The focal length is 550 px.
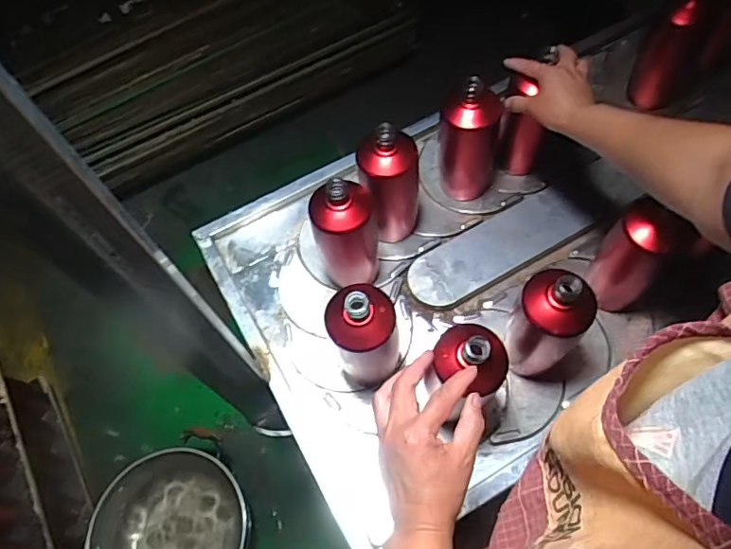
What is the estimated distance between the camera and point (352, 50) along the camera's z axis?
1700 millimetres

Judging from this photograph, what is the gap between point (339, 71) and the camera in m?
1.77

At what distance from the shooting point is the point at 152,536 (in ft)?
3.89

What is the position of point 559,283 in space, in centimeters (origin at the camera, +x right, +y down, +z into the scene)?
(19.9, 0.9, 56.1)

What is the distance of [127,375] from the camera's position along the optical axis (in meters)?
1.55

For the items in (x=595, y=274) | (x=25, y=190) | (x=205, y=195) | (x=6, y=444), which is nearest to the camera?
(x=25, y=190)

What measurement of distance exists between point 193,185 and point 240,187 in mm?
183

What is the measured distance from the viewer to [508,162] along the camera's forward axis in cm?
87.1

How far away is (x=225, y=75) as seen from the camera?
5.206ft

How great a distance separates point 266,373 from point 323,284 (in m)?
0.15

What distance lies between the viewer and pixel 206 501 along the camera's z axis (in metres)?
1.21

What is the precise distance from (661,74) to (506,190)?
1.013 feet

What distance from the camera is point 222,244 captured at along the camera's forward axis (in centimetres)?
84.6

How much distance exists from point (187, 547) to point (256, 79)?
1275mm

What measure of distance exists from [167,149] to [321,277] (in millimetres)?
1035

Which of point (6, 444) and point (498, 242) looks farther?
point (6, 444)

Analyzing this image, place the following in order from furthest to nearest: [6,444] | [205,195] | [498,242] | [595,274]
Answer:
[205,195] > [6,444] > [498,242] > [595,274]

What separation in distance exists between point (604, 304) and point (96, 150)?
1.35 m

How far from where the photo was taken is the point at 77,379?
4.739ft

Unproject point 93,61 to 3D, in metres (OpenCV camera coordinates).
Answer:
(-0.649, -0.509, 1.303)

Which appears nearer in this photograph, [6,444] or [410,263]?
[410,263]

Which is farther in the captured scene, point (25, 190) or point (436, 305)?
point (436, 305)

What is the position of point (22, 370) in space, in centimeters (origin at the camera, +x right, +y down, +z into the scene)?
(-97.1, 27.2, 154.6)
